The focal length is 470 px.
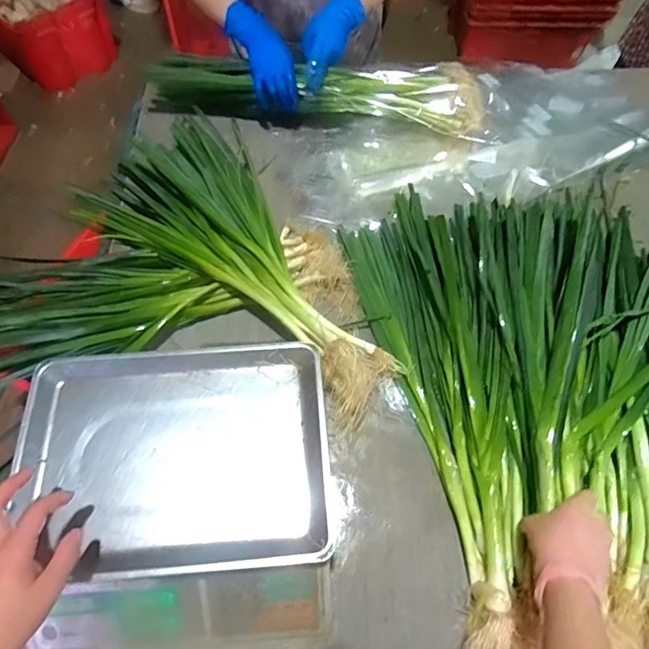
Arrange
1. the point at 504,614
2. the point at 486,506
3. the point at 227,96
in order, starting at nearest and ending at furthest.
the point at 504,614, the point at 486,506, the point at 227,96

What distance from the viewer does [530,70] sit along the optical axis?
0.98m

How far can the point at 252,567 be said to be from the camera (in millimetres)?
488

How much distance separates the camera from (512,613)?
0.52 metres

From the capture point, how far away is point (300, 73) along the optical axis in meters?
0.85

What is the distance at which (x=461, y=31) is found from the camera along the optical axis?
2.22 meters

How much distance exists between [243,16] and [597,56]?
6.724 ft

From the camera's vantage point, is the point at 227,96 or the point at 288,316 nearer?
the point at 288,316

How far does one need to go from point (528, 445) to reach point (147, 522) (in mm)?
464

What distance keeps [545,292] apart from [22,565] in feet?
2.23

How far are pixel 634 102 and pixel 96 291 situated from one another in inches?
42.98

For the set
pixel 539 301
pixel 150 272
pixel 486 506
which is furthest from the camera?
pixel 150 272

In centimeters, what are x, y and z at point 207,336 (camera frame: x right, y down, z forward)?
(-18.4, 1.9, 74.1)

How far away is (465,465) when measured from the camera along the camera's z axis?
0.62 metres

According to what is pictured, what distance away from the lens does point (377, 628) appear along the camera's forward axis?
21.87 inches

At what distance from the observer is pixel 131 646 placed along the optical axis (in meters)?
0.52

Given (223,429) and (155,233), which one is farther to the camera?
(155,233)

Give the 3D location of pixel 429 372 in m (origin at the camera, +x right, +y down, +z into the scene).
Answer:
(0.151, 0.069, 0.680)

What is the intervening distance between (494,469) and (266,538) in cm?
30.0

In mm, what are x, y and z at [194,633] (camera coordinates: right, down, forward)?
(-144, 342, 522)

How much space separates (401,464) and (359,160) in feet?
1.80

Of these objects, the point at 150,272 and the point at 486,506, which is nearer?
the point at 486,506

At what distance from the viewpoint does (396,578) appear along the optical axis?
578 mm
